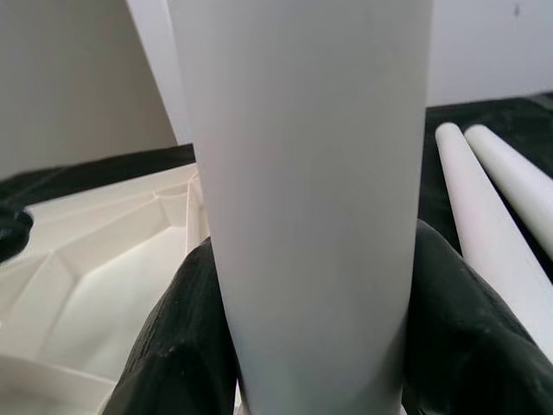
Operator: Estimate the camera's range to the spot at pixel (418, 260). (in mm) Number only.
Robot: 65
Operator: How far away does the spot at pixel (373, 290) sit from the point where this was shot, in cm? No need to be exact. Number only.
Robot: 6
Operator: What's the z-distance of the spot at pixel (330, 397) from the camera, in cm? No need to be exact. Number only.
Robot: 6
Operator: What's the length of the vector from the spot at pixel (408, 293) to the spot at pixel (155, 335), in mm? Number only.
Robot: 44
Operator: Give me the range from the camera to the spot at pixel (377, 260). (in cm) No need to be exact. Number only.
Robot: 6
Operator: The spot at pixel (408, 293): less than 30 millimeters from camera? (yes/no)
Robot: no
